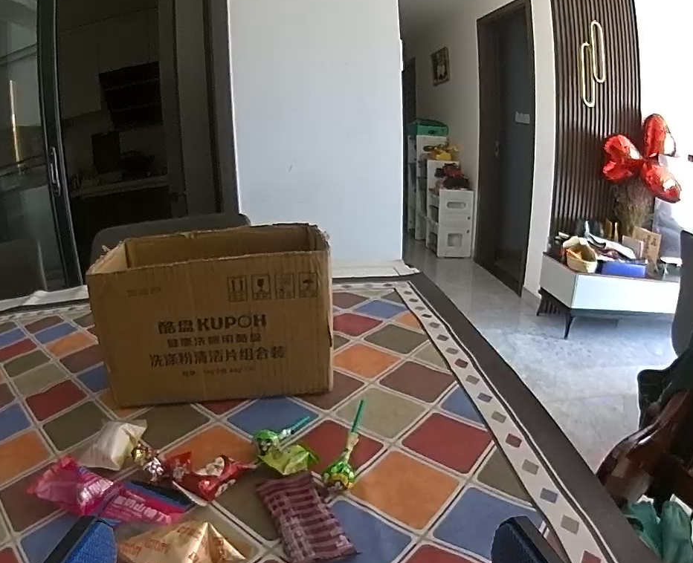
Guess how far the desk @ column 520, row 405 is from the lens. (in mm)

Approximately 439 millimeters

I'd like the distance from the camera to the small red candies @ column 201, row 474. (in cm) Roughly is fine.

Approximately 31 centimeters

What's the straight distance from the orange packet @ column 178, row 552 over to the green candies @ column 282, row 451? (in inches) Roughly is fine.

Approximately 6 inches

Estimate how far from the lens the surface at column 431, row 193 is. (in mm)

Approximately 3924 millimeters

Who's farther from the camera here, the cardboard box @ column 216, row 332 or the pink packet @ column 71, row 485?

The cardboard box

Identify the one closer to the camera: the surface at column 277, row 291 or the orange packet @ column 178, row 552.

The orange packet @ column 178, row 552

